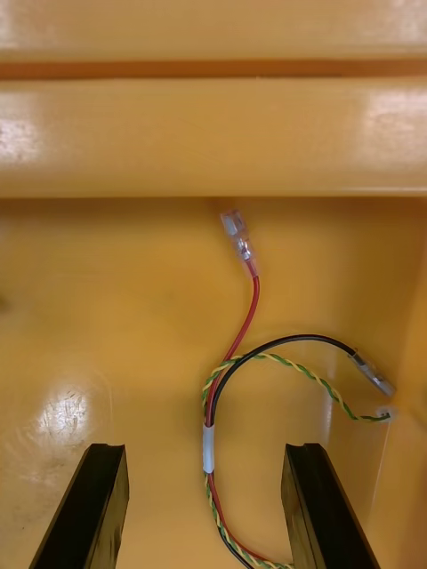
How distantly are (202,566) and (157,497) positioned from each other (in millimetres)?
49

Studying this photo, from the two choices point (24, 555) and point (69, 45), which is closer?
point (69, 45)

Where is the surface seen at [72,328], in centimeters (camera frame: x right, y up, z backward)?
(-4.8, -1.6, -12.7)

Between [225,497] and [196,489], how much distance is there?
14mm

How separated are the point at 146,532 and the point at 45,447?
0.06 metres

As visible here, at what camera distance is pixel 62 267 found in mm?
120

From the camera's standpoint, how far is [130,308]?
125 millimetres

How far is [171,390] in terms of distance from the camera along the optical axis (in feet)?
0.45

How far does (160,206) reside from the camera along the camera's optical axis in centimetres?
11.4

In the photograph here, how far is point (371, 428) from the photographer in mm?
142

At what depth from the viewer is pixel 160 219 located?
4.52 inches

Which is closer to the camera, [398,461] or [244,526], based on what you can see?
[398,461]

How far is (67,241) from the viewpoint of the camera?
11.7 cm

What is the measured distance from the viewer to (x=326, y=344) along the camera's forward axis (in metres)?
0.13

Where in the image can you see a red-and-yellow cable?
(247,321)

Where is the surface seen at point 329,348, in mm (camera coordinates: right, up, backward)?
(46, -24, -130)

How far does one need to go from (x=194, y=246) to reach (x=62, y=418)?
8.8 centimetres

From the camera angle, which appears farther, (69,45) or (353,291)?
(353,291)
